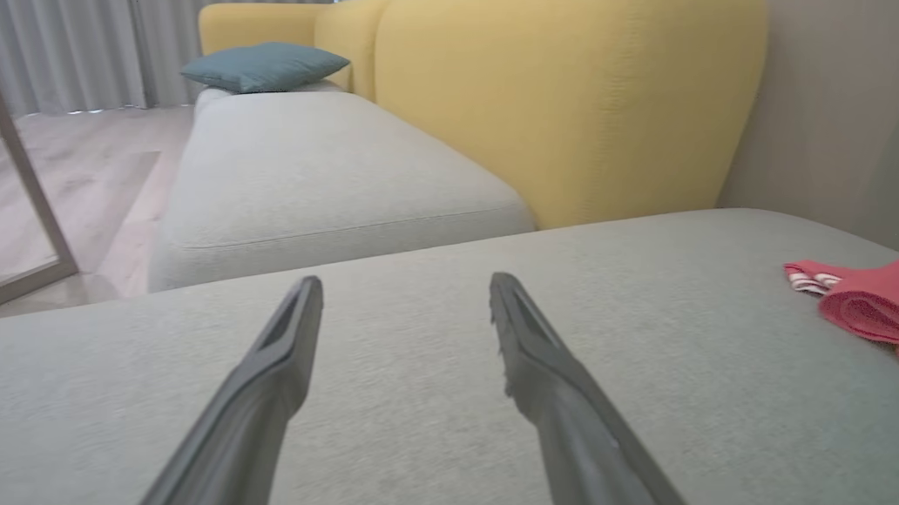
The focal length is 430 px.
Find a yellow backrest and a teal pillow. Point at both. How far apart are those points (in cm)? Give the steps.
Yellow backrest: at (572, 68), depth ≈ 60.3 cm
Teal pillow: at (266, 68), depth ≈ 148.2 cm
Offset across the image ≈ 81.7 cm
Depth offset = 148.2 - 60.3 = 87.9 cm
Total distance = √(offset across the image² + depth offset²) = √(81.7² + 87.9²) = 120.0 cm
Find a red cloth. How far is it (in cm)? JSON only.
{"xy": [870, 296], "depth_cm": 28.7}
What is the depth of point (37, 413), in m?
0.237
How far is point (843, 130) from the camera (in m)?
0.561
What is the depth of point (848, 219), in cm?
57.4
